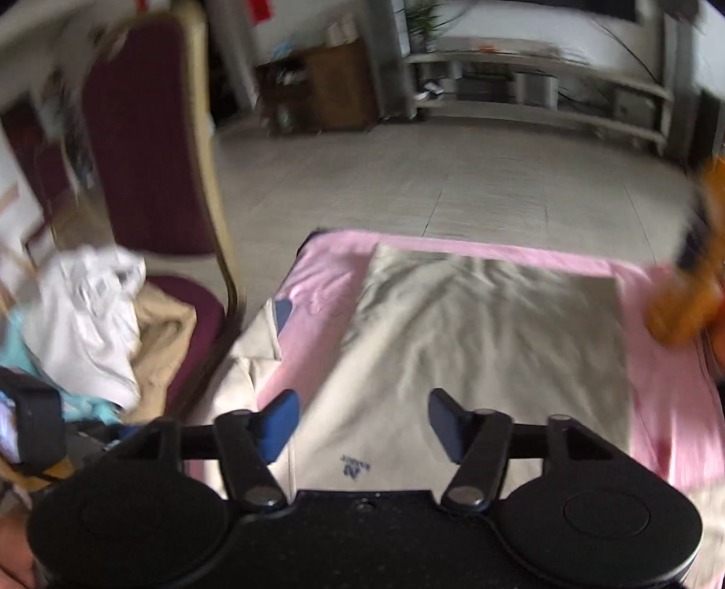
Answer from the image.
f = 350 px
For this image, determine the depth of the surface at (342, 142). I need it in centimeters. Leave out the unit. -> 215
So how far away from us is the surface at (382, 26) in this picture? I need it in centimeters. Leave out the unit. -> 173
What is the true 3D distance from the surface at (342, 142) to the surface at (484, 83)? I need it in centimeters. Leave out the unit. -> 104
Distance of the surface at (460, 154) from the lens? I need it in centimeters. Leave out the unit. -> 176
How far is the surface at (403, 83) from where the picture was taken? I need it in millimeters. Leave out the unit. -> 2003
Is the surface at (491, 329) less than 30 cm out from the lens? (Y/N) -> N
